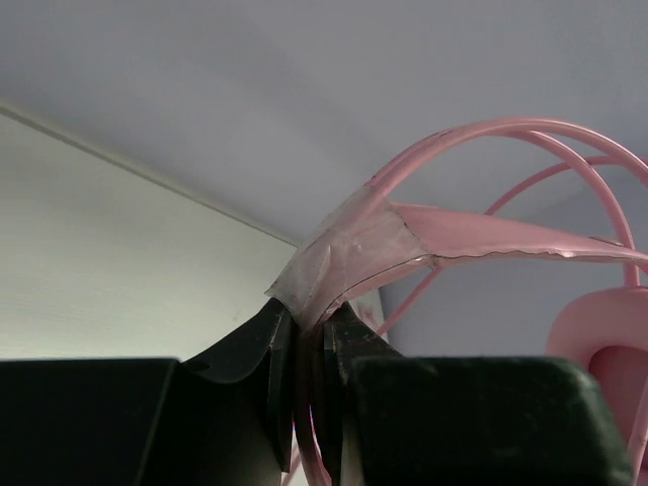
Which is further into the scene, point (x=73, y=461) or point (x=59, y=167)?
point (x=59, y=167)
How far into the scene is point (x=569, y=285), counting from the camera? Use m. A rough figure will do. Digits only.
0.75
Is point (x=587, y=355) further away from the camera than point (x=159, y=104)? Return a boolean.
false
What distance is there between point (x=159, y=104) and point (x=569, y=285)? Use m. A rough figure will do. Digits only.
0.77
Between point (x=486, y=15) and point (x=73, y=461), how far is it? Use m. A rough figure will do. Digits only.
0.56
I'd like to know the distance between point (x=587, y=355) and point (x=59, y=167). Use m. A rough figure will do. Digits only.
0.60
